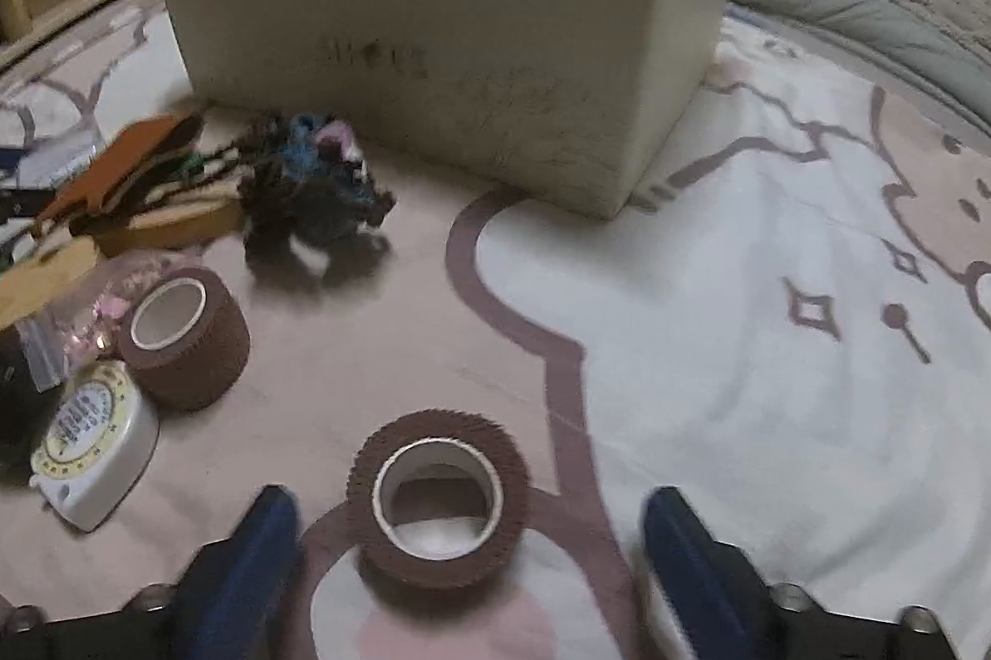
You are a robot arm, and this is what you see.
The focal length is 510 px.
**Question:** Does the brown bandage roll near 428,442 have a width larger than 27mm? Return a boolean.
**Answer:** true

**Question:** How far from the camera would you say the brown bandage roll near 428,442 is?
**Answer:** Roughly 125mm.

